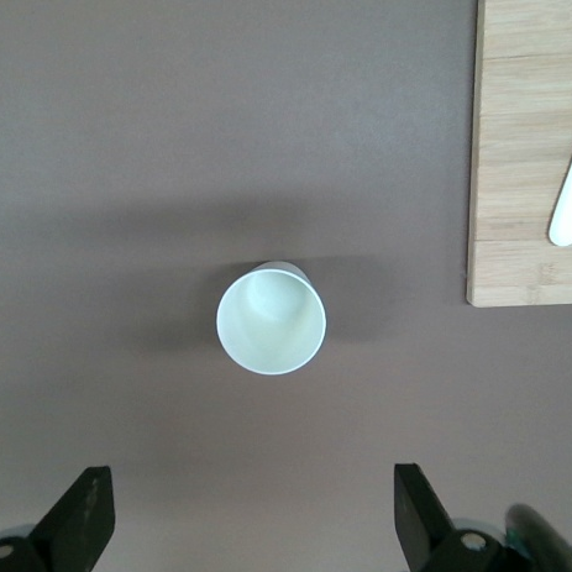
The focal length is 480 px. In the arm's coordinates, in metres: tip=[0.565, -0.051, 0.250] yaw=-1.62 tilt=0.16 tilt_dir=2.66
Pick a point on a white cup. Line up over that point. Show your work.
White cup: at (272, 311)
Spot straight below the gripper: (288, 291)
Error right in the picture ~ -0.014 m
Error up in the picture ~ -0.018 m
Picture right, in the arm's axes = (cos(yaw), sin(yaw)) = (cos(-1.62), sin(-1.62)) = (-0.049, -0.999)
Picture up, in the arm's axes = (-sin(yaw), cos(yaw)) = (0.999, -0.049)
Move = error right * picture right + error up * picture up = -0.014 * (-0.049, -0.999) + (-0.018) * (0.999, -0.049) = (-0.017, 0.015) m
New position = tip + move = (0.565, -0.051) + (-0.017, 0.015) = (0.548, -0.036) m
Length of the move = sqrt((-0.017)**2 + 0.015**2) = 0.023 m
Lined up before moving (within 0.02 m)? 0.023 >= 0.02, so no
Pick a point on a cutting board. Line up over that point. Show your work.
Cutting board: at (535, 46)
Spot straight below the gripper: (288, 291)
Error right in the picture ~ 0.177 m
Error up in the picture ~ 0.183 m
Picture right, in the arm's axes = (cos(yaw), sin(yaw)) = (cos(-1.62), sin(-1.62)) = (-0.049, -0.999)
Picture up, in the arm's axes = (-sin(yaw), cos(yaw)) = (0.999, -0.049)
Move = error right * picture right + error up * picture up = 0.177 * (-0.049, -0.999) + 0.183 * (0.999, -0.049) = (0.174, -0.186) m
New position = tip + move = (0.565, -0.051) + (0.174, -0.186) = (0.739, -0.237) m
Length of the move = sqrt(0.174**2 + (-0.186)**2) = 0.255 m
Lined up before moving (within 0.02 m)? 0.255 >= 0.02, so no
